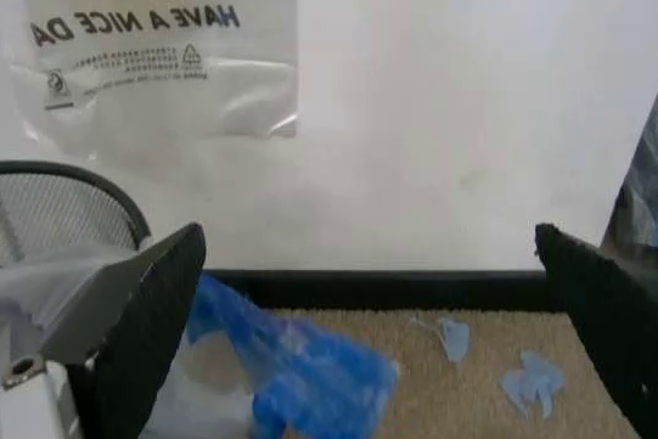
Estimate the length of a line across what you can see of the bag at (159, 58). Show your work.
Real span ≈ 27.7 cm
Edge pixels: (10, 58), (296, 58)
Span in pixels = 296 − 10 = 286 px
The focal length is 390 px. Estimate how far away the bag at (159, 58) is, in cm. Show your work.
Depth = focal length × real span ÷ span in pixels = 390 × 27.7 ÷ 286 = 37.8 cm
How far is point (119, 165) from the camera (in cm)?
43.5
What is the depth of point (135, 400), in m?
0.080
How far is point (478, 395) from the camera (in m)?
0.462
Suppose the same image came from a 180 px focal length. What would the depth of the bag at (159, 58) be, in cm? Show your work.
Depth = focal length × real span ÷ span in pixels = 180 × 27.7 ÷ 286 = 17.4 cm
